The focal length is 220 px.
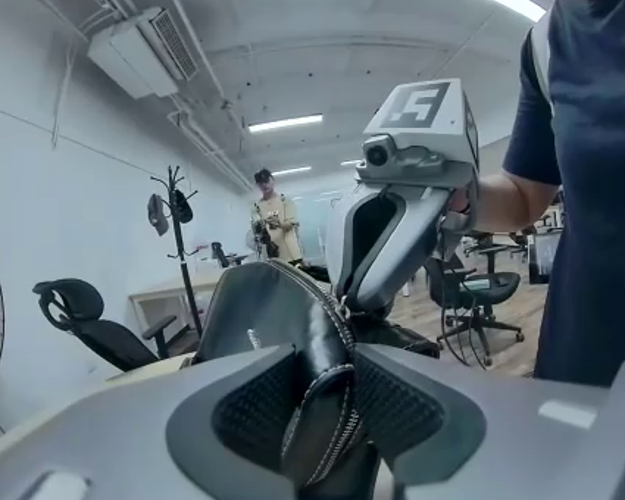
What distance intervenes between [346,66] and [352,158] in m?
2.940

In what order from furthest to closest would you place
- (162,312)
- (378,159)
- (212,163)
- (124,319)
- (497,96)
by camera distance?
(212,163) → (497,96) → (162,312) → (124,319) → (378,159)

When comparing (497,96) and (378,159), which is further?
(497,96)

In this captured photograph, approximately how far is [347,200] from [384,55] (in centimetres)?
395.4

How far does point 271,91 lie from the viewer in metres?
3.227

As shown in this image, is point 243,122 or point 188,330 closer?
point 188,330

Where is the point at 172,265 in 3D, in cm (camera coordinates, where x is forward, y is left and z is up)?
(261.3, 180.7, -21.3)

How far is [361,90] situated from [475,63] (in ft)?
7.111

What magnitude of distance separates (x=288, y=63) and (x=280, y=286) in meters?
3.705

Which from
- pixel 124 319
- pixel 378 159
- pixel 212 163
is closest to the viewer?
pixel 378 159

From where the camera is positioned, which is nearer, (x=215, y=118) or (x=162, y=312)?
(x=162, y=312)

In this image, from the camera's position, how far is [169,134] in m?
2.738

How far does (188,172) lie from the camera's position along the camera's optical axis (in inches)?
131.44

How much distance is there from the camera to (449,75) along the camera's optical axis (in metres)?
3.036

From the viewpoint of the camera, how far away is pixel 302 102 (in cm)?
370.5

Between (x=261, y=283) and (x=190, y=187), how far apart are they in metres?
3.869

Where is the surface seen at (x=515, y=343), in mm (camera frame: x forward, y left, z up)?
(1282, -1565, -750)

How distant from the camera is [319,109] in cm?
406.9

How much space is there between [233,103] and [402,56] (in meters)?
2.941

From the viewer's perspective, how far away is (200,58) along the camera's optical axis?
1.955m

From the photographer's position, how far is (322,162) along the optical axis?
18.784 ft

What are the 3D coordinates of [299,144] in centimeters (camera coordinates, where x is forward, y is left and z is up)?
(558.2, 36.9, 282.9)

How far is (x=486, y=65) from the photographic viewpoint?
2470mm
